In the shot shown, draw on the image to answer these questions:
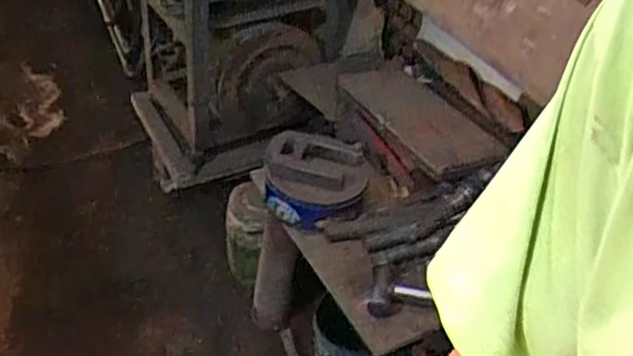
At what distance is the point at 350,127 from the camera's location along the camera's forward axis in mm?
1531

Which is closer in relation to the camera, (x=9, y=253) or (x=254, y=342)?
(x=254, y=342)

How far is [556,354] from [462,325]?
0.168ft

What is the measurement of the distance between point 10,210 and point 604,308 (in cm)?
177.0

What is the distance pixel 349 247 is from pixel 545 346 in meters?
0.81

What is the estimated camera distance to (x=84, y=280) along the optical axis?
1770 mm

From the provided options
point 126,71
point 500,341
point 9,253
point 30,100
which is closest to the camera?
point 500,341

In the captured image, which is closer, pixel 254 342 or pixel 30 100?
pixel 254 342

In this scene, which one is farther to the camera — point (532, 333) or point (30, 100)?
point (30, 100)

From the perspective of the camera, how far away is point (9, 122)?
195.7cm

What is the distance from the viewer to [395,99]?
159.2 centimetres

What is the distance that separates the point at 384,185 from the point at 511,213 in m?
0.85

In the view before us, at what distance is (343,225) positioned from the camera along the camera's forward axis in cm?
116.3

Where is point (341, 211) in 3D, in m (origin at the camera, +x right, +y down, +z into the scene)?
(0.045, 0.059, 1.165)

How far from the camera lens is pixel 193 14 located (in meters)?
1.46

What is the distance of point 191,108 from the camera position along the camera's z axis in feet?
5.36

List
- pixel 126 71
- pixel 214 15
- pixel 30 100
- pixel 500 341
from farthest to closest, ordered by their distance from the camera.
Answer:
pixel 126 71 > pixel 30 100 > pixel 214 15 > pixel 500 341

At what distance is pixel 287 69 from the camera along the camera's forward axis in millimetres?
1729

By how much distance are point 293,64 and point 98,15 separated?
815 mm

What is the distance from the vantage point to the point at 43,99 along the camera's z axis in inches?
84.21

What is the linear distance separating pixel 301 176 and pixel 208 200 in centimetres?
70.9

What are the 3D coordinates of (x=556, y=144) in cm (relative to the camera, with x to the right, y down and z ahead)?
(11.4, -1.6, 31.0)

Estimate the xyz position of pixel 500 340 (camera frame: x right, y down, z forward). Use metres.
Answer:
(0.097, 0.086, 0.347)
